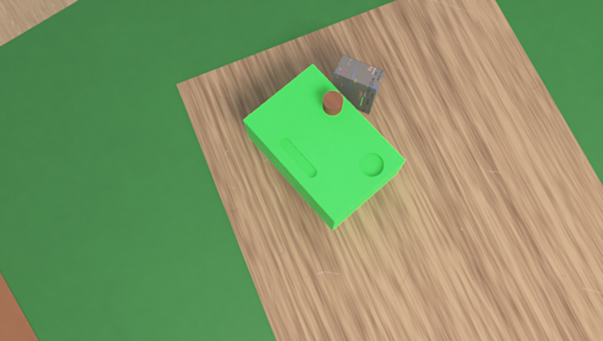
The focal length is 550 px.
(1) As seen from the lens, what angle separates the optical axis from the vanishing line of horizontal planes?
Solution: 75°
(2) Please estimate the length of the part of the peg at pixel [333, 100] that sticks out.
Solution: 16 mm
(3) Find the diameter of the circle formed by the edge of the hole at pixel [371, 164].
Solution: 24 mm
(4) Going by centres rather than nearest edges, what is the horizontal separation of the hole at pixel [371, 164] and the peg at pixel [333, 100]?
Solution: 68 mm
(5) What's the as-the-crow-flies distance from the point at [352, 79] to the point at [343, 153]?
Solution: 71 mm
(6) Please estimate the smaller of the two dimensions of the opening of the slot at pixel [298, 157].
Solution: 10 mm
